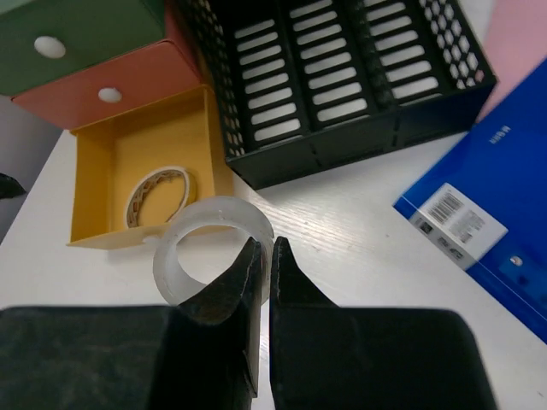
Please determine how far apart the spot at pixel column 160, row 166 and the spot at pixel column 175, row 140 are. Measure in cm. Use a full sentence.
The distance separating the spot at pixel column 160, row 166 and the spot at pixel column 175, row 140 is roughly 4.1 centimeters.

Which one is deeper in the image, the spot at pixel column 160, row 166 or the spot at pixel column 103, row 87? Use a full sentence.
Of the spot at pixel column 103, row 87 and the spot at pixel column 160, row 166, the more remote from the camera is the spot at pixel column 160, row 166.

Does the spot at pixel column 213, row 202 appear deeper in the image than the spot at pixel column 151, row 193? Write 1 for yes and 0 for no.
0

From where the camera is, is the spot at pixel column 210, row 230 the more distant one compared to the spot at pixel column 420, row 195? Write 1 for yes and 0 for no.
1

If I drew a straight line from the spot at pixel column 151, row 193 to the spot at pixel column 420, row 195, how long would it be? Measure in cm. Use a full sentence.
distance from the spot at pixel column 151, row 193 to the spot at pixel column 420, row 195 is roughly 32.6 centimeters

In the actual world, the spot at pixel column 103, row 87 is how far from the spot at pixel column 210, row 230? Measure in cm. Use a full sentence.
Measured point to point, the spot at pixel column 103, row 87 and the spot at pixel column 210, row 230 are 19.1 centimeters apart.

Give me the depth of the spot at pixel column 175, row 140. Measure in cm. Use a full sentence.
In this image, the depth of the spot at pixel column 175, row 140 is roughly 45.1 centimeters.

